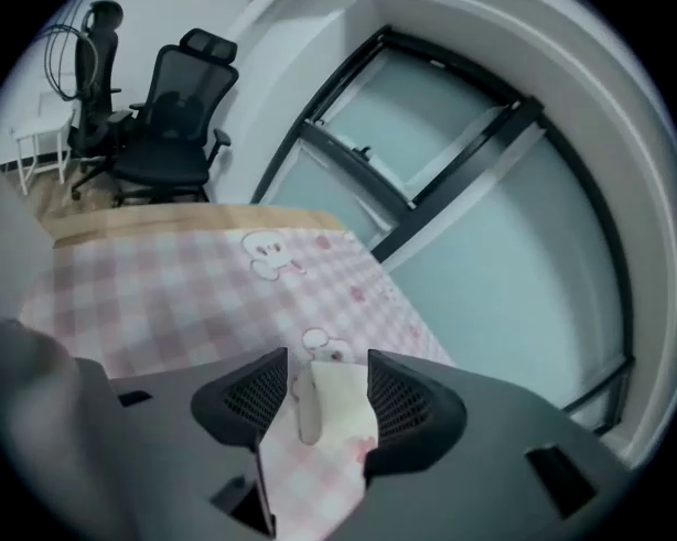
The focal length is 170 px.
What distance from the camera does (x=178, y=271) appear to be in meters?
0.119

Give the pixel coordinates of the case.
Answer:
(339, 409)

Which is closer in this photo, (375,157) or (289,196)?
(375,157)

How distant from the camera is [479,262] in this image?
654mm

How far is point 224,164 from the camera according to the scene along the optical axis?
0.794 meters

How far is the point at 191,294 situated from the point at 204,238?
2.99 inches

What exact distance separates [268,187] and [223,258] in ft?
3.770

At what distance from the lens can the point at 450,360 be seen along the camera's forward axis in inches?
15.19

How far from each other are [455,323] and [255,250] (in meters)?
0.960

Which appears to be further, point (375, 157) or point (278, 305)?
point (375, 157)

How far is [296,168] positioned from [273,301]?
3.643ft

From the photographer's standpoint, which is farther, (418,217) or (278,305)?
(418,217)

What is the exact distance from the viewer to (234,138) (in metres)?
0.702

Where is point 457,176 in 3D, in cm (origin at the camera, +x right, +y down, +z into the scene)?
(47.5, -37.0, 53.4)

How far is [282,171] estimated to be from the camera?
3.340 ft

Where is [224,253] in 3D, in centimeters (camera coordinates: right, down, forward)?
(-13.1, -1.9, 16.7)

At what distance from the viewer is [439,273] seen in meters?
0.755

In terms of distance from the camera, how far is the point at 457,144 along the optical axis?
57.0 cm
